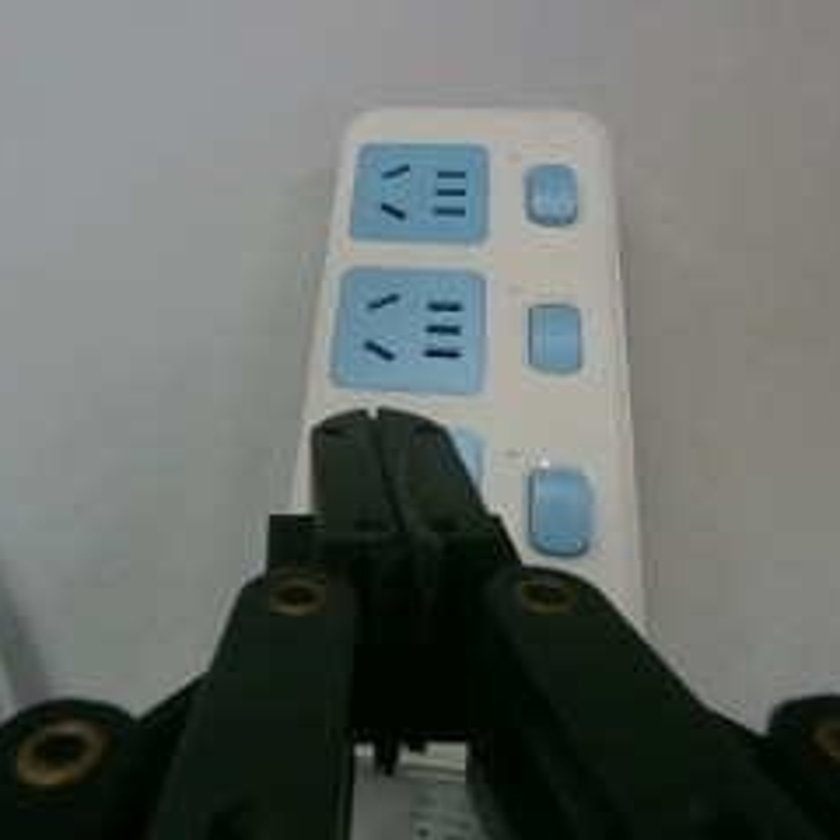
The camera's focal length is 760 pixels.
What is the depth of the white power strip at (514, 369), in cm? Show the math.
Physical size ~ 7.1 cm
Edges: (313, 369), (624, 369)
Apparent size = 624 - 313 = 311 px
Distance = focal length * physical size / apparent size = 760 * 7.1 / 311 = 17.4 cm
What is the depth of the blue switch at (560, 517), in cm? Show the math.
Physical size ~ 1.8 cm
Edges: (560, 470), (560, 554)
Apparent size = 554 - 470 = 84 px
Distance = focal length * physical size / apparent size = 760 * 1.8 / 84 = 16.3 cm
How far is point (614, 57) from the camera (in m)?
0.257
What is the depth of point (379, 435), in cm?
11.1
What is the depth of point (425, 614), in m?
0.078
